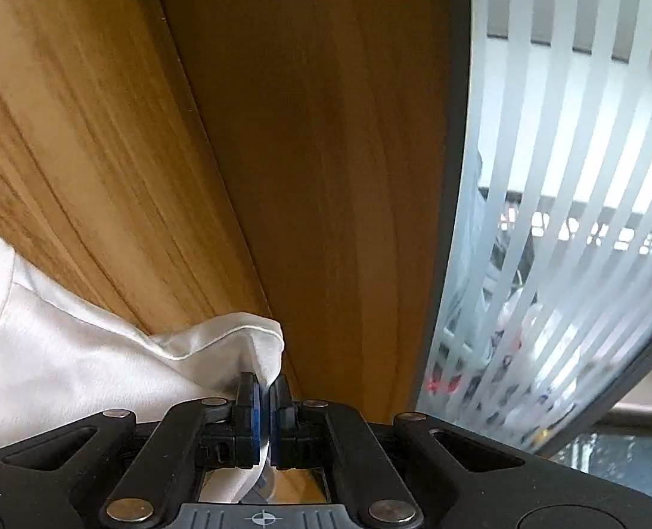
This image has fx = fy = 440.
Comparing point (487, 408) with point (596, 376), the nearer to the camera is point (596, 376).
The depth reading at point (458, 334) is 37.2 cm.
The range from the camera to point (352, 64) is 17.3 cm.
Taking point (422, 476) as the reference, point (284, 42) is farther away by 10.4 cm.
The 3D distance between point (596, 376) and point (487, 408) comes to 12.9 cm.
